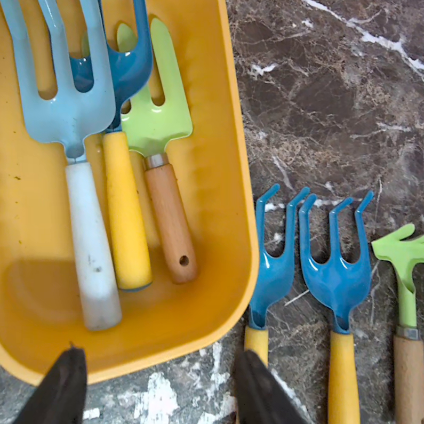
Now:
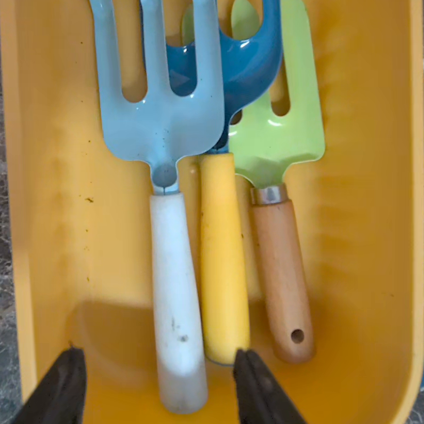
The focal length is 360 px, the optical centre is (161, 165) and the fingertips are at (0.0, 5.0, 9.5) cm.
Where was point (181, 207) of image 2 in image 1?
[89, 172]
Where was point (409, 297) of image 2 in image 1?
[245, 219]
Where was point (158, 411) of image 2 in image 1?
[83, 334]
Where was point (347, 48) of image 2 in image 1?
[195, 56]
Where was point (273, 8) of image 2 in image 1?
[144, 30]
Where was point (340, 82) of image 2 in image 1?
[196, 80]
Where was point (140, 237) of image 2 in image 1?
[60, 203]
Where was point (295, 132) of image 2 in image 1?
[170, 117]
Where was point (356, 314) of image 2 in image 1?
[221, 241]
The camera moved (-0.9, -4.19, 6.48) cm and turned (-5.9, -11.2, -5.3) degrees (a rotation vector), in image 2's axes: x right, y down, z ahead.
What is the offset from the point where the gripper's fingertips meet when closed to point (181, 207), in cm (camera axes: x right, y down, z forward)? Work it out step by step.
Same point in image 1: (89, 172)
Lens distortion: small
Without the rotation = (89, 172) rotated by (5.9, 11.2, 5.3) degrees = (162, 132)
Disparity in y = 132 - 207 = -75 px
Pixels from centre = 132 - 165 = -33 px
Depth = (focal length * move down - pixels from centre * move ahead) / disparity = (360 * (-4.19) - (-33) * 6.48) / (-75) = (-1508.4 - (-213.84)) / (-75) = -1294.56 / (-75) = 17.3 cm
Right of the camera = (x - centre x) * depth / focal length = (181 - 161) * 17.3 / 360 = 1.0 cm
Down from the camera = (y - centre y) * depth / focal length = (207 - 165) * 17.3 / 360 = 2.0 cm
From the fingertips = (right, down, depth) - fingertips = (1.0, 2.0, 17.3) - (0.0, 5.0, 9.5) = (1.0, -3.0, 7.8) cm
Is that point where the fingertips would close? no
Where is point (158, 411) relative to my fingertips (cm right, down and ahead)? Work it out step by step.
Same point in image 1: (83, 334)
Lens distortion: small
Without the rotation = (83, 334) rotated by (5.9, 11.2, 5.3) degrees = (144, 283)
Disparity in y = 283 - 411 = -128 px
Pixels from centre = 283 - 165 = 118 px
Depth = (focal length * move down - pixels from centre * move ahead) / disparity = (360 * (-4.19) - 118 * 6.48) / (-128) = (-1508.4 - 764.64) / (-128) = -2273.04 / (-128) = 17.8 cm
Right of the camera: about -0.1 cm
Down from the camera: about 11.4 cm
From the fingertips = (right, down, depth) - fingertips = (-0.1, 11.4, 17.8) - (0.0, 5.0, 9.5) = (-0.1, 6.4, 8.3) cm
Is that point where the fingertips would close? no
